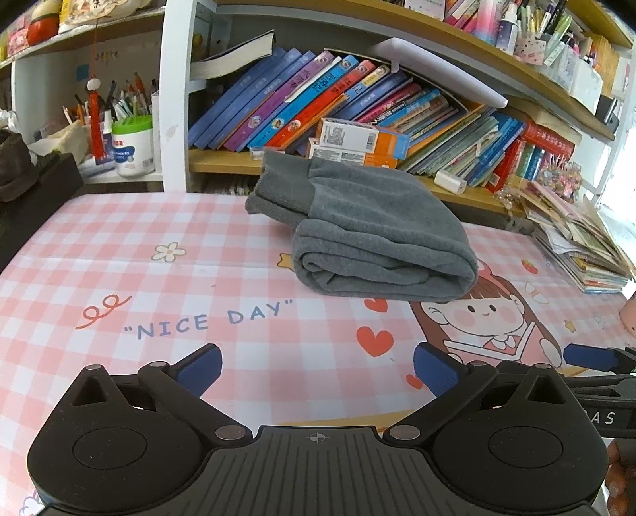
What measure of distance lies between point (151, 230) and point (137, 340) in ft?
0.560

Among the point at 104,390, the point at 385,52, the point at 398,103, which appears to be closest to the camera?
the point at 104,390

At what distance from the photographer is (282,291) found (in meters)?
0.282

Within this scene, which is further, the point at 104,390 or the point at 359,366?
the point at 359,366

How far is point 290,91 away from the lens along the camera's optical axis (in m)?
0.410

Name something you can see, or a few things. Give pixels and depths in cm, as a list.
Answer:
- grey fleece garment (370, 230): 25.7 cm
- pink checked table mat (167, 286): 26.0 cm
- pen cup (131, 135): 38.4 cm

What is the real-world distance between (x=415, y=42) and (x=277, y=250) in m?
0.456

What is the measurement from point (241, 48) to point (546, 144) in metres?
0.680

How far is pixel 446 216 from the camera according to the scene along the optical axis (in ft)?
1.032

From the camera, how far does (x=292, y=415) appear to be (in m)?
0.187

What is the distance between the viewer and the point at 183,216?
0.359 meters

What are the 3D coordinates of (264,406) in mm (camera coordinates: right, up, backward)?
(-38, -93, -190)

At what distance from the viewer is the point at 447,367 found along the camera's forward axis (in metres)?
0.100

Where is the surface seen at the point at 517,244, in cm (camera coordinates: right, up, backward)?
(38.0, 5.6, -47.6)

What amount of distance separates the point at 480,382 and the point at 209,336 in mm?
205

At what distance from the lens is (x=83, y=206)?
13.57 inches

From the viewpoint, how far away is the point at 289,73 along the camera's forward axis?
15.50 inches

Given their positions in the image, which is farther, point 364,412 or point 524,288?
point 524,288
